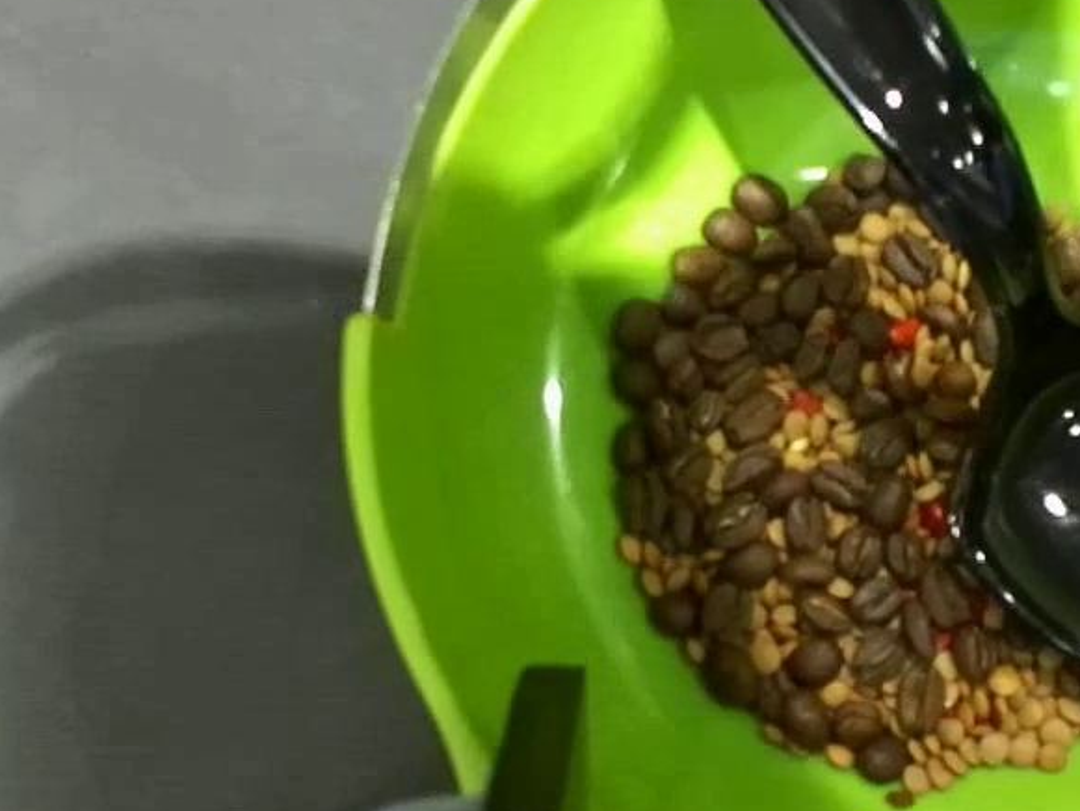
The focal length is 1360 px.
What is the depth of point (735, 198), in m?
0.256
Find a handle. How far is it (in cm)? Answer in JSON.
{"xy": [915, 58], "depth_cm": 22.2}
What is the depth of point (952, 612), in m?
0.248
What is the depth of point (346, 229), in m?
0.261
